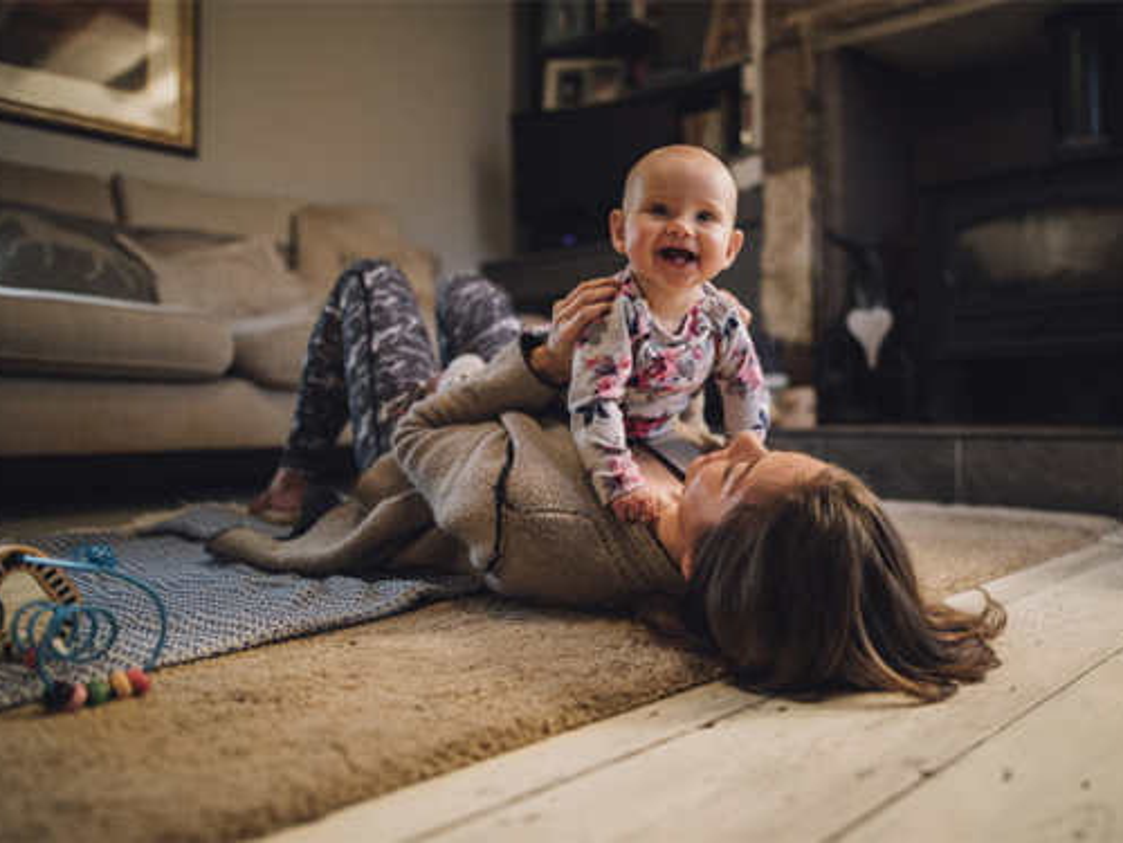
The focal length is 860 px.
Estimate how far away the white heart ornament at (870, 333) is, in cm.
255.5
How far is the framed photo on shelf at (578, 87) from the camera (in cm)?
380.9
